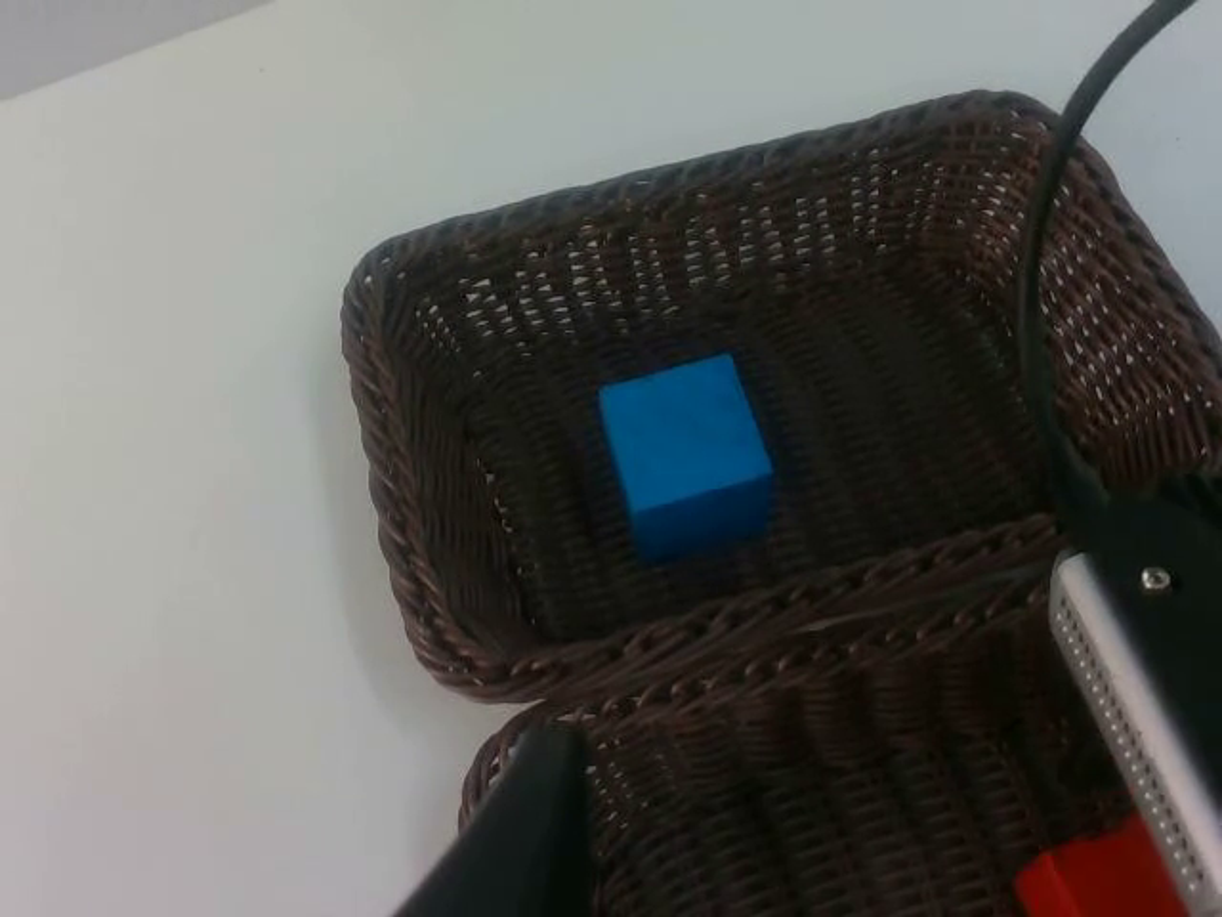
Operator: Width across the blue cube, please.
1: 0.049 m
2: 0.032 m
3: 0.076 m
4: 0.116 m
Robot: 1: 0.049 m
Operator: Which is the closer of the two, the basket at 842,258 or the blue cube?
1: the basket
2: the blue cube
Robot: 2: the blue cube
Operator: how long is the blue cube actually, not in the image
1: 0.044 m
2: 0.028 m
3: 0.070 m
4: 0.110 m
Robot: 3: 0.070 m
